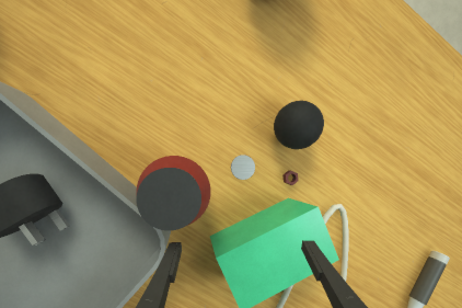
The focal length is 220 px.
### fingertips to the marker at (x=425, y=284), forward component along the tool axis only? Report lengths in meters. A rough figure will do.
0.07 meters

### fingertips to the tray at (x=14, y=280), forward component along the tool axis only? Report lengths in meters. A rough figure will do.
0.04 meters

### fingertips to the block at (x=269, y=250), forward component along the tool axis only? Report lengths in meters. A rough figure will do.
0.03 meters

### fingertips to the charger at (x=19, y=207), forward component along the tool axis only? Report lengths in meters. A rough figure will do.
0.04 meters

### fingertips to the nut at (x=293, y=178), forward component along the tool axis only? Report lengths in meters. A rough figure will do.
0.10 meters

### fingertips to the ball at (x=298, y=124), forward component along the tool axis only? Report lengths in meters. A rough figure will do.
0.08 meters

